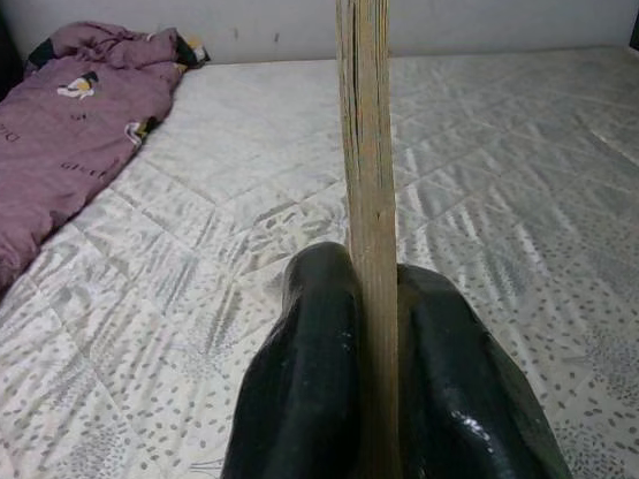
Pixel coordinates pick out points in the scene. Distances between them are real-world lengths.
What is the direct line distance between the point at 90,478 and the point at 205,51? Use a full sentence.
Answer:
The estimated distance from the point at 205,51 to the point at 90,478 is 128.3 centimetres.
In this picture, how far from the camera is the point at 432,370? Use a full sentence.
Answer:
Seen from the camera, the point at 432,370 lies at a depth of 6.2 centimetres.
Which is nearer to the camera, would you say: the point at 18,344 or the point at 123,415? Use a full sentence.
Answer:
Out of the point at 18,344 and the point at 123,415, closest to the camera is the point at 123,415.
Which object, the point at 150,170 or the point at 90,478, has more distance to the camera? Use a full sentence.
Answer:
Given the point at 150,170 and the point at 90,478, the farther one from the lens is the point at 150,170.
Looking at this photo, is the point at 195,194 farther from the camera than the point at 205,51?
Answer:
no
